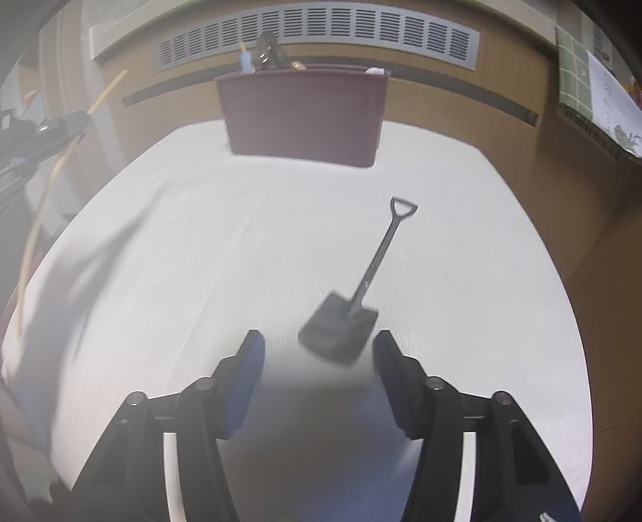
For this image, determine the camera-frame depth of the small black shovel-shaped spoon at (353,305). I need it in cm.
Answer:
13.7
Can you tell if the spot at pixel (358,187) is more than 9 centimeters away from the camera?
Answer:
Yep
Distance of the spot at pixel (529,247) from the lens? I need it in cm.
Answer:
17.1
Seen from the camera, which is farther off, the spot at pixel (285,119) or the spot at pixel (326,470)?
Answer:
spot at pixel (285,119)
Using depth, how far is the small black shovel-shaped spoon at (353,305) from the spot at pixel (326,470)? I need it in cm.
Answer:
8.8
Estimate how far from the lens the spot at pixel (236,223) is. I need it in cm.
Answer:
18.1
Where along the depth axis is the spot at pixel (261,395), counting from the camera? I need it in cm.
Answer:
10.4
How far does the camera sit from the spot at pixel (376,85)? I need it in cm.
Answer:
16.8
